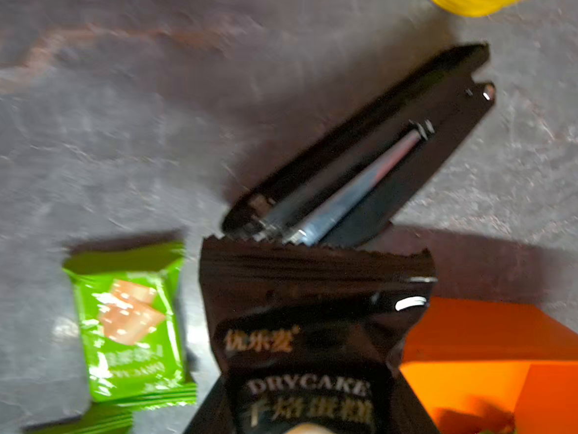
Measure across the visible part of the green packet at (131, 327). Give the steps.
Physical size ≈ 8.1 cm
Edges: (123, 251), (141, 409)
Size in pixels = √((141 − 123)² + (409 − 251)²) = 159 px
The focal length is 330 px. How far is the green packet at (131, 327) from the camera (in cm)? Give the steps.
Depth = focal length × physical size / size in pixels = 330 × 8.1 / 159 = 16.8 cm
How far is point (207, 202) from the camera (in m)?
0.172
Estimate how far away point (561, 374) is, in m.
0.246
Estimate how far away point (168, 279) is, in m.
0.161
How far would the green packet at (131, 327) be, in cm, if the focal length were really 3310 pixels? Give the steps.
Depth = focal length × physical size / size in pixels = 3310 × 8.1 / 159 = 168.6 cm
